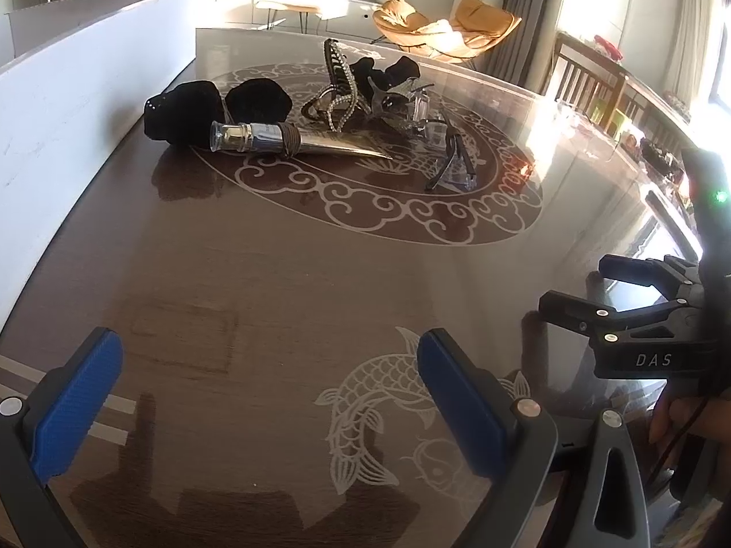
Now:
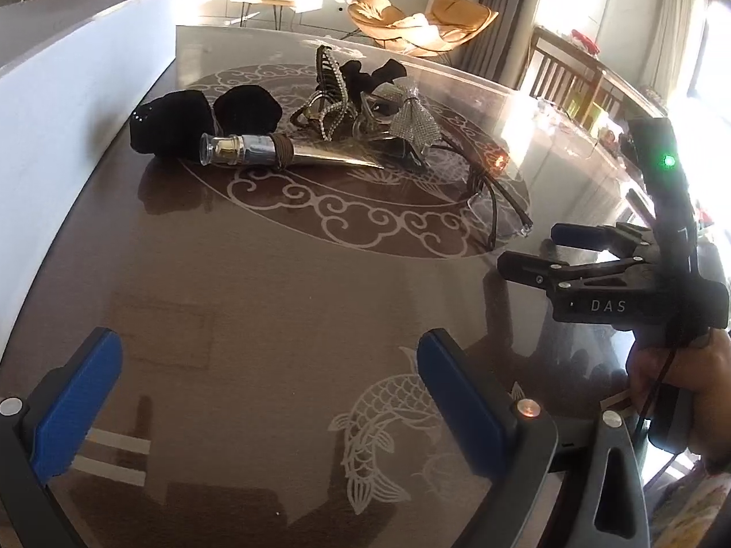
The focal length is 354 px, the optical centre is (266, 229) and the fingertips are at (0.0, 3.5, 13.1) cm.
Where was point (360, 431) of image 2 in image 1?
[348, 407]
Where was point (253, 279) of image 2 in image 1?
[254, 256]
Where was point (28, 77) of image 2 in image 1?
[42, 66]
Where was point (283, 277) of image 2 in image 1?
[283, 255]
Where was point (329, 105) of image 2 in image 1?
[338, 98]
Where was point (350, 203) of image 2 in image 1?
[355, 189]
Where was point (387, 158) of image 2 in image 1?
[397, 150]
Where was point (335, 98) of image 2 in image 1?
[345, 92]
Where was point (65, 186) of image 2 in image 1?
[79, 170]
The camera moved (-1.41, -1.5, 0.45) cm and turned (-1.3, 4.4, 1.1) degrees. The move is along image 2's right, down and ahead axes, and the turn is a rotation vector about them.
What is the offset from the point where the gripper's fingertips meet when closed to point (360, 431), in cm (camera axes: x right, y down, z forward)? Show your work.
Same point in image 1: (348, 407)
Lens distortion: too large to triangulate
Estimated depth ≈ 12.5 cm
Right of the camera ≈ 3.8 cm
Down from the camera ≈ 8.3 cm
Offset = (right, down, depth) - fingertips = (3.8, 8.3, 12.5) - (0.0, 3.5, 13.1) = (3.8, 4.8, -0.6) cm
If I closed now, would that point be between the fingertips? no
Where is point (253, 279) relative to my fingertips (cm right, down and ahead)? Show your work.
Same point in image 1: (254, 256)
Lens distortion: small
With the camera's turn undone = (254, 256) rotated by (1.3, -4.4, -1.1) degrees = (227, 249)
Disparity in y = 249 - 279 = -30 px
Pixels from centre = 249 - 229 = 20 px
Depth = (focal length · move down - pixels from centre · move ahead) / disparity = (354 · (-1.5) - 20 · 0.45) / (-30) = (-531 - 9) / (-30) = -540 / (-30) = 18.0 cm
Right of the camera = (x - centre x) · depth / focal length = (253 - 266) · 18.0 / 354 = -0.7 cm
Down from the camera = (y - centre y) · depth / focal length = (279 - 229) · 18.0 / 354 = 2.5 cm
Offset = (right, down, depth) - fingertips = (-0.7, 2.5, 18.0) - (0.0, 3.5, 13.1) = (-0.7, -1.0, 4.9) cm
If I closed now, would that point be between the fingertips? no
